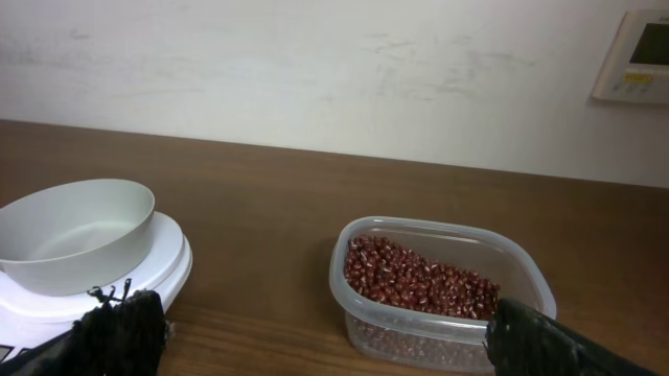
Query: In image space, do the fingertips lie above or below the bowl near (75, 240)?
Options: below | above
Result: below
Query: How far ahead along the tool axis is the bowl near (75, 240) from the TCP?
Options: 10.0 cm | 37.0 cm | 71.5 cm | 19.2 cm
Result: 19.2 cm
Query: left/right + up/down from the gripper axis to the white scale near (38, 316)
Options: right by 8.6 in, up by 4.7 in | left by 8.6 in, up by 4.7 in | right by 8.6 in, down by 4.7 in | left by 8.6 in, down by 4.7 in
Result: left by 8.6 in, down by 4.7 in
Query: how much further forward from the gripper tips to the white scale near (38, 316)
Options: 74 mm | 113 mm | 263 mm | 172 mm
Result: 113 mm
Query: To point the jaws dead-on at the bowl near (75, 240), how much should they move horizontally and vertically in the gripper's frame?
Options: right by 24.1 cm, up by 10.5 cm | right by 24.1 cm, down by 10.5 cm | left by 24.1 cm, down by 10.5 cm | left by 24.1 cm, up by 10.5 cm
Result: left by 24.1 cm, down by 10.5 cm
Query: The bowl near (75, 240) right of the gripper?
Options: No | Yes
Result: No
